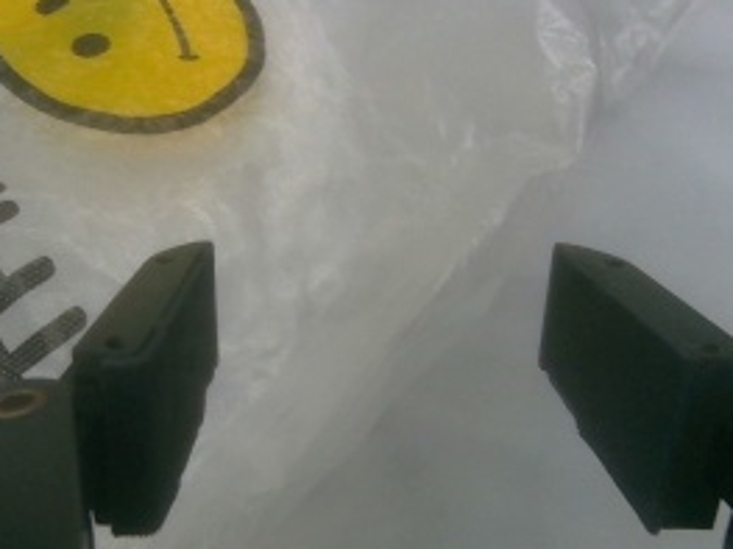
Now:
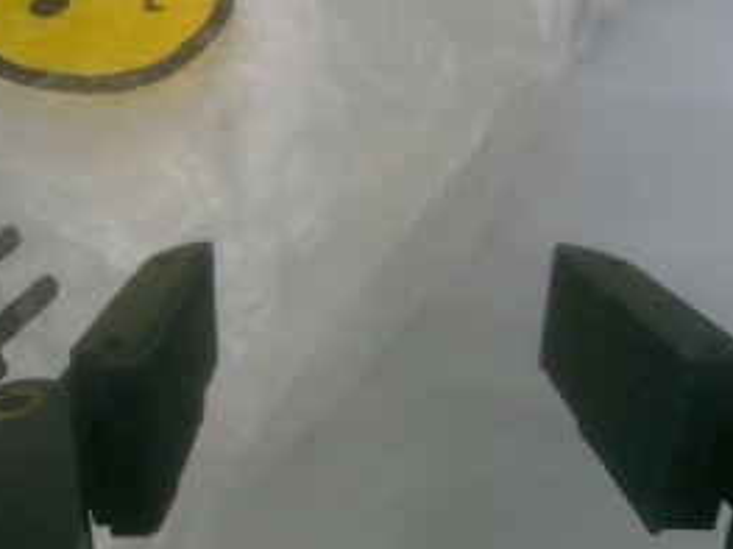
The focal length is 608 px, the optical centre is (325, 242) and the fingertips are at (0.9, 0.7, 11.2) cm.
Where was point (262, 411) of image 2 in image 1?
[283, 453]
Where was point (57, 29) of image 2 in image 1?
[96, 69]
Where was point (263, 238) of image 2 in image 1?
[283, 286]
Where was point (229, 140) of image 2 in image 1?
[256, 190]
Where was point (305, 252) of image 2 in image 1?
[324, 303]
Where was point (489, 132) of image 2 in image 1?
[509, 214]
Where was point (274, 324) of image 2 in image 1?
[292, 371]
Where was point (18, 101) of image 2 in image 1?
[55, 135]
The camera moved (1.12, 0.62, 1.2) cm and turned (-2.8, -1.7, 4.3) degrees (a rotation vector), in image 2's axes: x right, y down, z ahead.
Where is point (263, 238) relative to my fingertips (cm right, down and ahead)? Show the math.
Match in image 1: (283, 286)
Lens distortion: small
With the camera's turn undone = (283, 286) rotated by (2.8, 1.7, -4.3) degrees = (303, 259)
Parallax in x = 303 - 263 = 40 px
Pixels from centre = 303 - 325 = -22 px
Depth = (focal length × move right - pixels from centre × move ahead) / parallax = (608 × 1.12 - (-22) × 1.2) / 40 = (680.96 - (-26.4)) / 40 = 707.36 / 40 = 17.7 cm
Right of the camera = (x - centre x) × depth / focal length = (263 - 325) × 17.7 / 608 = -1.8 cm
Down from the camera = (y - centre y) × depth / focal length = (238 - 242) × 17.7 / 608 = -0.1 cm
From the fingertips = (right, down, depth) - fingertips = (-1.8, -0.1, 17.7) - (0.9, 0.7, 11.2) = (-2.7, -0.8, 6.5) cm
Would the fingertips close on that exact spot? no
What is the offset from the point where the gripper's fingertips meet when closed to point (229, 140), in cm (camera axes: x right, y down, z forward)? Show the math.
Match in image 1: (256, 190)
Lens distortion: small
With the camera's turn undone = (256, 190) rotated by (2.8, 1.7, -4.3) degrees = (269, 165)
Parallax in x = 269 - 229 = 40 px
Pixels from centre = 269 - 325 = -56 px
Depth = (focal length × move right - pixels from centre × move ahead) / parallax = (608 × 1.12 - (-56) × 1.2) / 40 = (680.96 - (-67.2)) / 40 = 748.16 / 40 = 18.7 cm
Right of the camera = (x - centre x) × depth / focal length = (229 - 325) × 18.7 / 608 = -3.0 cm
Down from the camera = (y - centre y) × depth / focal length = (140 - 242) × 18.7 / 608 = -3.1 cm
From the fingertips = (right, down, depth) - fingertips = (-3.0, -3.1, 18.7) - (0.9, 0.7, 11.2) = (-3.9, -3.8, 7.5) cm
Would the fingertips close on that exact spot? no
